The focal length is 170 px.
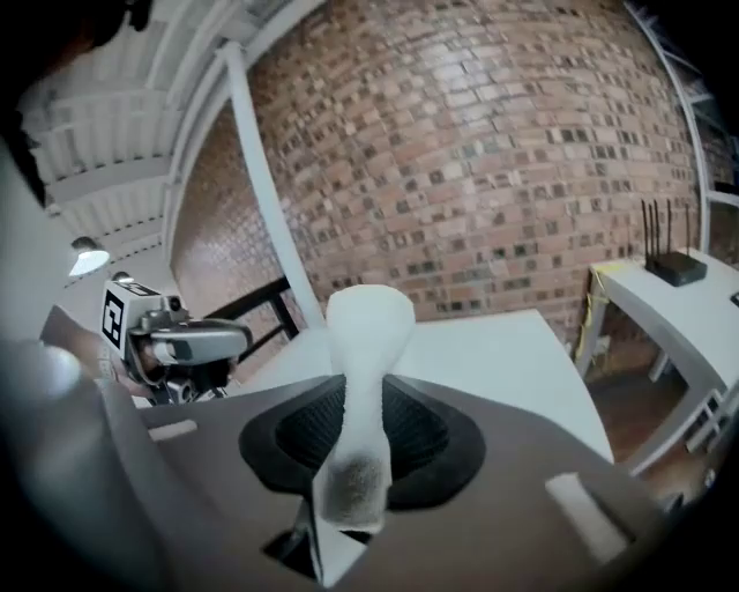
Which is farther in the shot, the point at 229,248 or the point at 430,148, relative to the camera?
the point at 229,248

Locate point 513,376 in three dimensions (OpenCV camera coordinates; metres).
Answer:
(0.248, 0.146, 0.233)

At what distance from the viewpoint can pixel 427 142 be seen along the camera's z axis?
47.2 cm

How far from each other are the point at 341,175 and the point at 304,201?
9.46 inches

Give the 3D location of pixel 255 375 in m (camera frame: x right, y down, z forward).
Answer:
(-0.367, 0.268, 0.470)

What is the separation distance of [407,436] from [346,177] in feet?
2.599

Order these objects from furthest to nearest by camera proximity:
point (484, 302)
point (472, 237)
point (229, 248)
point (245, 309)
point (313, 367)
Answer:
point (229, 248) > point (245, 309) > point (484, 302) > point (472, 237) > point (313, 367)

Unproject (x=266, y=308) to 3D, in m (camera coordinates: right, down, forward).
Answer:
(-0.838, 0.133, 1.285)

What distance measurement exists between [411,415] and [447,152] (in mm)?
699

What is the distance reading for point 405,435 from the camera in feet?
0.258

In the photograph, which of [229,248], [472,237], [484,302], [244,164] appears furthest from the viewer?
[229,248]

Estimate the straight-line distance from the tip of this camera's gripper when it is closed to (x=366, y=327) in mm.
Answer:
31

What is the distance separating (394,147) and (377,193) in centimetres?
18.5

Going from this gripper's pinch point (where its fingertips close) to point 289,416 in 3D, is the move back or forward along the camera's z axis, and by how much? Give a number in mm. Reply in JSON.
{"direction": "back", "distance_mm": 49}

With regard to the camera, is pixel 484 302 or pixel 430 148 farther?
pixel 484 302

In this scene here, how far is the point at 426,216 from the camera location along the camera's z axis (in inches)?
23.18

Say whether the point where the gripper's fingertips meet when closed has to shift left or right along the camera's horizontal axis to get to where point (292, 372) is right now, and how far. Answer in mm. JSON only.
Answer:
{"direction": "left", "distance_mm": 211}

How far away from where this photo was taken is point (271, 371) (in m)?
0.471

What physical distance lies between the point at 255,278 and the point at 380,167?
118.6cm

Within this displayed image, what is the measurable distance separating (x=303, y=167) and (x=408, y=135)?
1.615ft

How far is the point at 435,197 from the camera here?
54.7 centimetres

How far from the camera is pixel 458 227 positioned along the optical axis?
1.822 feet

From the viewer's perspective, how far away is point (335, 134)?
0.568 meters

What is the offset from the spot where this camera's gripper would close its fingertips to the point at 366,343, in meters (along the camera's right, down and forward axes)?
(0.005, -0.017, 0.009)

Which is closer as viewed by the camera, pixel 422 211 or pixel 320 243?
pixel 422 211

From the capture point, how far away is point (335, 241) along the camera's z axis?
78.5 cm

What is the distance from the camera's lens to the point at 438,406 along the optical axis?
6.6 centimetres
